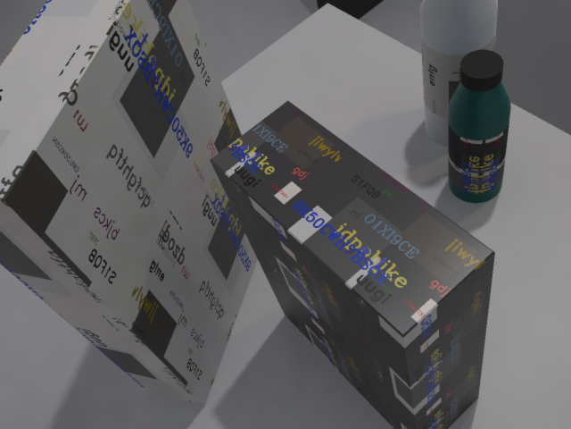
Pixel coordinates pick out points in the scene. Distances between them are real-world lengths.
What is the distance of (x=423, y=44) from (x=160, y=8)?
242mm

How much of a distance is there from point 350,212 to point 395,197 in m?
0.024

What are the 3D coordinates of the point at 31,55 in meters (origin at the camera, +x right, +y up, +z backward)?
(-0.134, 0.084, -0.331)

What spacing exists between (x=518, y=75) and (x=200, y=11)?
57.68 inches

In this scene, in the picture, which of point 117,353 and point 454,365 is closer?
point 454,365

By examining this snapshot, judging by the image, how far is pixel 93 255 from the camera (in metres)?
0.340

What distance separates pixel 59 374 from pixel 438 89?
16.20 inches

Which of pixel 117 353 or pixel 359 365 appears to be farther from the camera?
pixel 117 353

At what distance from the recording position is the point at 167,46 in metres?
0.384

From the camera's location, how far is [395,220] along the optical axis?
0.314 metres

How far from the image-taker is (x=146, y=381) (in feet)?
1.607

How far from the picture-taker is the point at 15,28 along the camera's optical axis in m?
2.474

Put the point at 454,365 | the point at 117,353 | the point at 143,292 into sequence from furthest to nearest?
1. the point at 117,353
2. the point at 143,292
3. the point at 454,365

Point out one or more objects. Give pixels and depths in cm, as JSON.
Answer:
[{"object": "box", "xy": [363, 267], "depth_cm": 30.3}]

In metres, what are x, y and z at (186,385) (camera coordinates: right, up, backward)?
(-0.074, -0.127, -0.466)

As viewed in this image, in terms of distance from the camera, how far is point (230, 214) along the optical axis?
503mm

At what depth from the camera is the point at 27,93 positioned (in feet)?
1.030

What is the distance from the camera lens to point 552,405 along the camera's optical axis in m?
0.448
